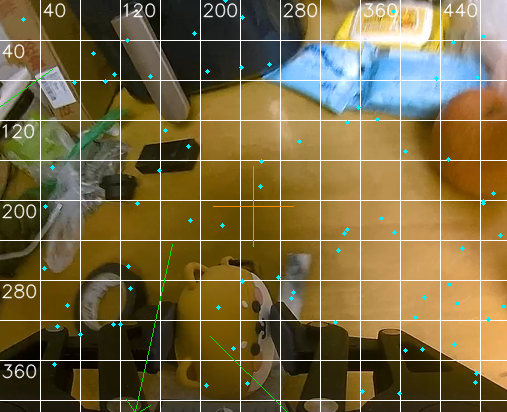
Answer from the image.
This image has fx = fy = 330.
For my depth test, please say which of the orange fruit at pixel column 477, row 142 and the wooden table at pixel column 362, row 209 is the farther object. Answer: The wooden table
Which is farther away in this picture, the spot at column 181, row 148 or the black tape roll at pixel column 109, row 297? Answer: The spot at column 181, row 148
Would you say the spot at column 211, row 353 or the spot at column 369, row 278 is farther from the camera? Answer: The spot at column 369, row 278
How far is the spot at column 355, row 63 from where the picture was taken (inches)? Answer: 12.0 inches
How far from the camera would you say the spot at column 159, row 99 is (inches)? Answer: 12.5 inches
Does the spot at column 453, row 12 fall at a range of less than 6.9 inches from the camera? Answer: No
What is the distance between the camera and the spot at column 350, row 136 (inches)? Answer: 11.6 inches
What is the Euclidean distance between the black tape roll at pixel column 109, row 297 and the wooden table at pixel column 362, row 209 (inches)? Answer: 9.1 inches
